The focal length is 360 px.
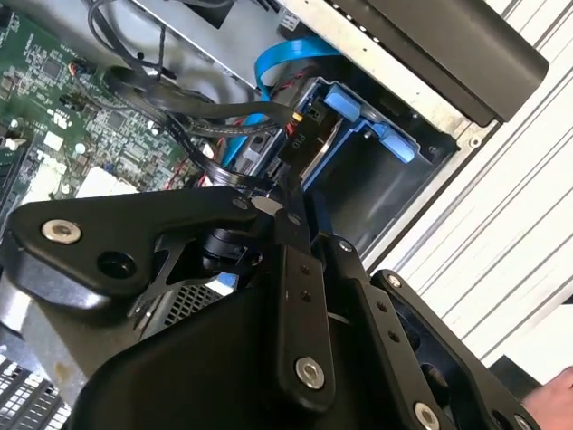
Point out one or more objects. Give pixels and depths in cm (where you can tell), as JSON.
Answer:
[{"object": "black connector", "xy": [299, 143], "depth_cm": 16.4}, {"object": "blue cable", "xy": [272, 56]}]

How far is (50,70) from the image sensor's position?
11.16 inches

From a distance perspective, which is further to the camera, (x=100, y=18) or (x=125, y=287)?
(x=100, y=18)

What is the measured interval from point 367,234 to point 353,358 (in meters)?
0.114

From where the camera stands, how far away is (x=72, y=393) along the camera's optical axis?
0.205ft

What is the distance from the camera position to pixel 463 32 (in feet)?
0.453

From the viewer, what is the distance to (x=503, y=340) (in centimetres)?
39.4

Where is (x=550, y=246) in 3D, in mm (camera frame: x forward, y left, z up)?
(348, -258, -31)

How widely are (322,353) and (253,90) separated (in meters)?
0.264

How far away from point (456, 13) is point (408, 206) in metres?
0.080

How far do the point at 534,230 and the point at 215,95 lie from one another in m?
0.322

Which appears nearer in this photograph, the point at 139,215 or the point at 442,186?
the point at 139,215

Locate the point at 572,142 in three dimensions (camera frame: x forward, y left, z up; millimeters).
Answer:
(312, -251, 64)

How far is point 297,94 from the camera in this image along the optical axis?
0.554 ft

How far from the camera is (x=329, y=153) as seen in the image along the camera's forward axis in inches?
8.05

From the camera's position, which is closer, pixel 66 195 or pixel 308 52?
pixel 308 52

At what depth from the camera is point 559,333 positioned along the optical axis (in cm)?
50.1

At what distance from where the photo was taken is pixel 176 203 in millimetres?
97
